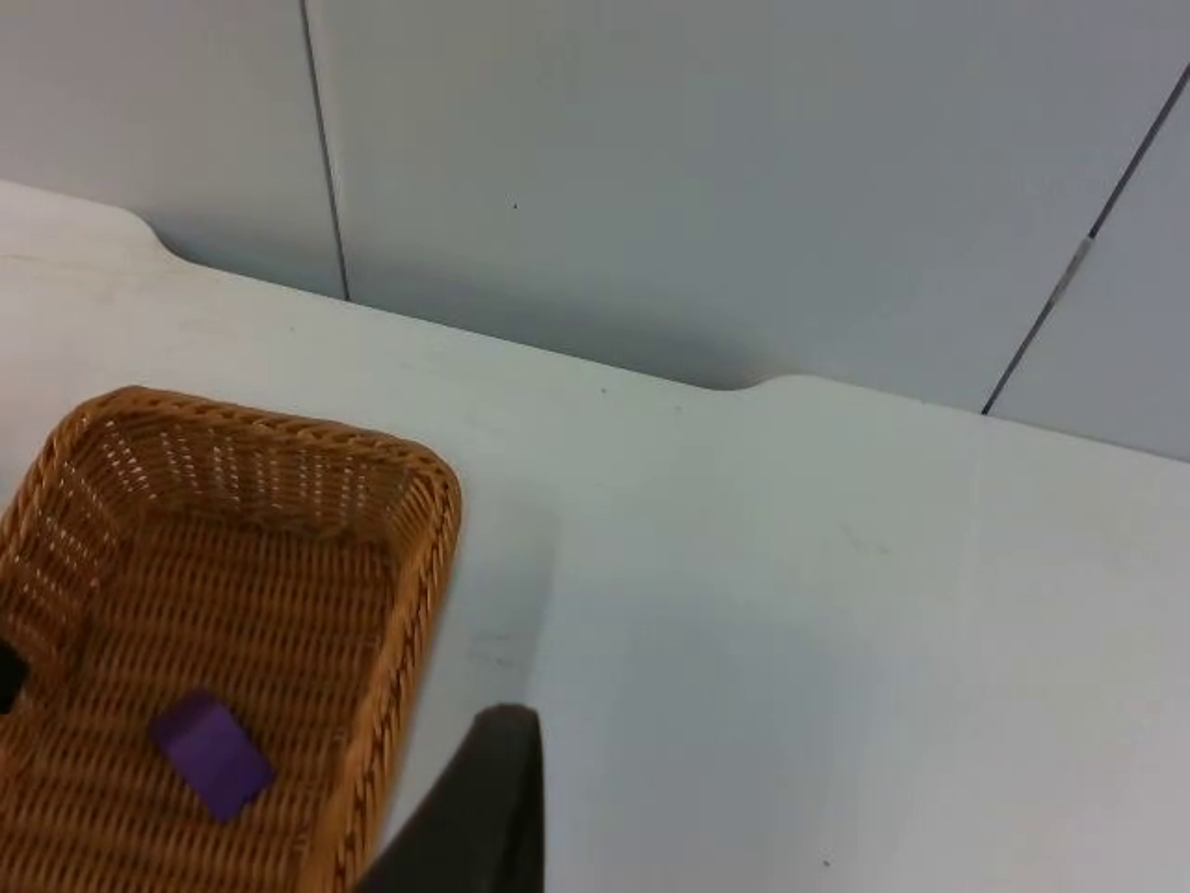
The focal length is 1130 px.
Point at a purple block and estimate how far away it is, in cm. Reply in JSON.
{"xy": [199, 735], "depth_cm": 48.8}
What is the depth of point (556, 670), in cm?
56.0
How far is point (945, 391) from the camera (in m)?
0.666
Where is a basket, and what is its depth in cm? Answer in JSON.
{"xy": [253, 557], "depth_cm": 57.7}
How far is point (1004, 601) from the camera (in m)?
0.604
